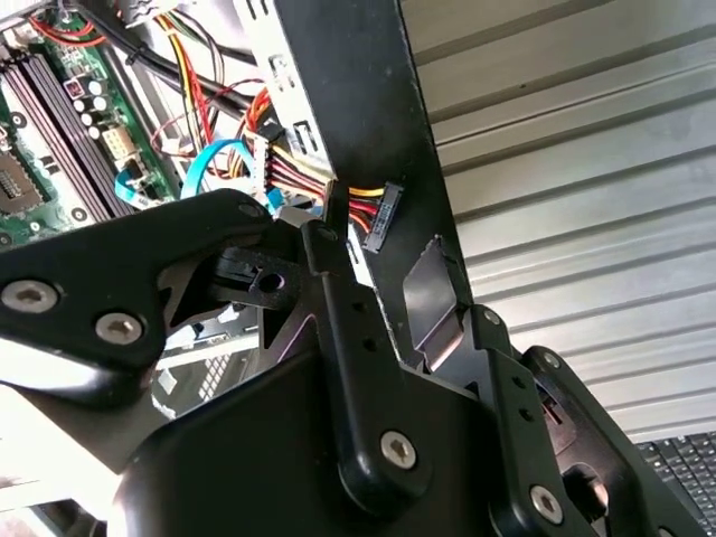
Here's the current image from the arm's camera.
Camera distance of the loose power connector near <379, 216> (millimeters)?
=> ~144 millimeters.
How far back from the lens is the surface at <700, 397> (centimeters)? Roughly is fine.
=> ~42 centimeters.
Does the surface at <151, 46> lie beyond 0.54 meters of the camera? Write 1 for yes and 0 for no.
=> 0
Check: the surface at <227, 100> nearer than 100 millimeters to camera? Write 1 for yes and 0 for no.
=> 0
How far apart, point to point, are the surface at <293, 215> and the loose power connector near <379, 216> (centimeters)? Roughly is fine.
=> ~3 centimeters.
